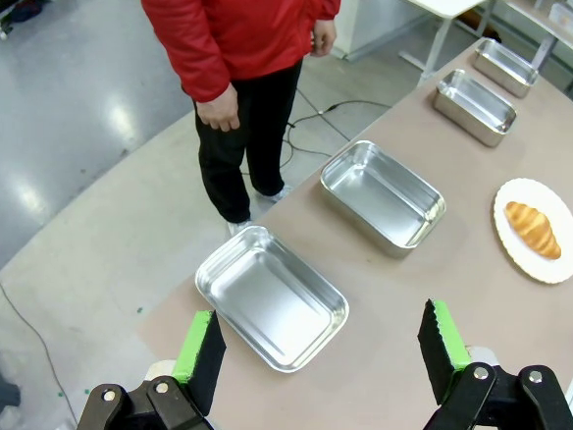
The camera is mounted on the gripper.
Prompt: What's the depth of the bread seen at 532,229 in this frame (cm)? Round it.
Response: Approximately 52 centimetres.

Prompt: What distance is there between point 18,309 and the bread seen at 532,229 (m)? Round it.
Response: Approximately 1.92 metres.

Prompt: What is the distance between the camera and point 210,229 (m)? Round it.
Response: Approximately 1.55 metres.

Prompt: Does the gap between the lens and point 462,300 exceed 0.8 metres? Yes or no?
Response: No.

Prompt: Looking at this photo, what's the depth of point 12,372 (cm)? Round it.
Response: Approximately 115 centimetres.

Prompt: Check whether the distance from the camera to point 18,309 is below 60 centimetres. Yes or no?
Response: No.

